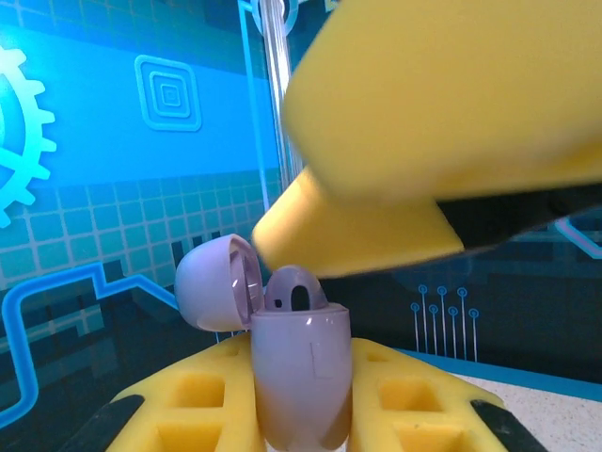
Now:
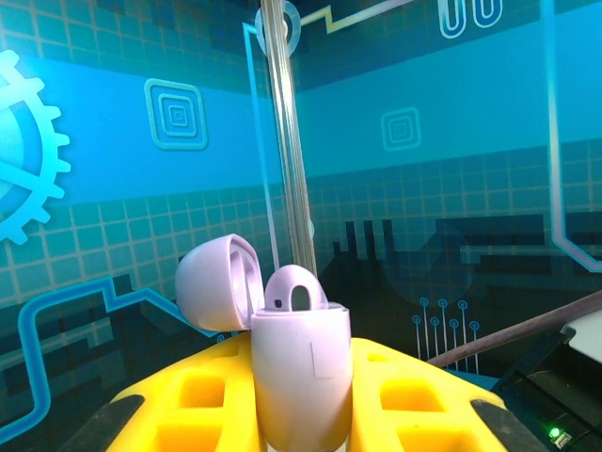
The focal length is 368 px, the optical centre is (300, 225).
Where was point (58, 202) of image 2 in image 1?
[43, 184]
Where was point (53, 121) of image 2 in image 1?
[36, 96]
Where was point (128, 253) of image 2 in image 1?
[119, 238]
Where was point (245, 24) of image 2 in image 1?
[240, 1]
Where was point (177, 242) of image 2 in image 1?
[170, 227]
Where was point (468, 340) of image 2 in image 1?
[467, 328]
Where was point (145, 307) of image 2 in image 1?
[137, 294]
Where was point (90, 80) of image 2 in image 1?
[76, 54]
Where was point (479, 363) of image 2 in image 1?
[477, 350]
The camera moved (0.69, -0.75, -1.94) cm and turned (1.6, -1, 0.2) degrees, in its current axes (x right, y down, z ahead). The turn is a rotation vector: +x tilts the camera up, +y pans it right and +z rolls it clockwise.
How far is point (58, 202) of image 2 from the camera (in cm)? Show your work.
Match in image 1: (43, 184)
Lens distortion: small
Corrected for the turn = (43, 184) rotated by (-1.6, 1, -0.2) degrees = (53, 196)
Shift in y = 196 − 202 = -6 px, too small to triangulate
Estimated depth ≈ 47.5 cm
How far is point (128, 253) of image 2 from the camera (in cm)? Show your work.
Match in image 1: (119, 238)
Lens distortion: small
Corrected for the turn = (119, 238) rotated by (-1.6, 1, -0.2) degrees = (127, 249)
Shift in y = 249 − 253 = -4 px, too small to triangulate
Estimated depth ≈ 54.8 cm
